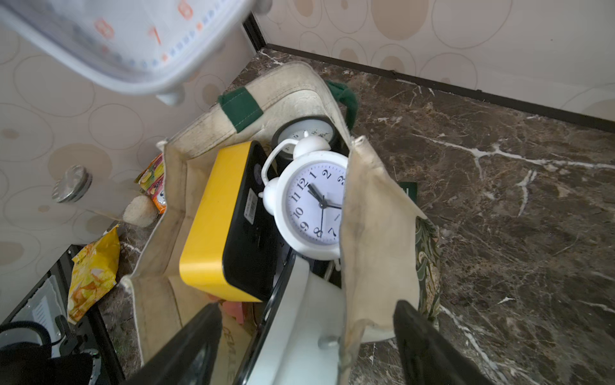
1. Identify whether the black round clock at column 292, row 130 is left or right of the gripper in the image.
Left.
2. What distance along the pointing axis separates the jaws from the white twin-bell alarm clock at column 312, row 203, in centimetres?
The white twin-bell alarm clock at column 312, row 203 is 10.3 cm ahead.
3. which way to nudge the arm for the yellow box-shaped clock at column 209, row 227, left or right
Left for the yellow box-shaped clock at column 209, row 227.
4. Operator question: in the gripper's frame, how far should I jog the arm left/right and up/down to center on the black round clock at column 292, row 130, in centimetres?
To center the black round clock at column 292, row 130 on the tool axis, the gripper moves 1.9 cm to the left and 3.1 cm up.
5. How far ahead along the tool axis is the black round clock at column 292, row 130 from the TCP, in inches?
About 8.2 in.
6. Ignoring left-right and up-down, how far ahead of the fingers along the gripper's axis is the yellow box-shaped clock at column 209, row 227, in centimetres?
Approximately 8.7 cm.
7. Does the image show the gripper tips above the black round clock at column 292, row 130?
No.
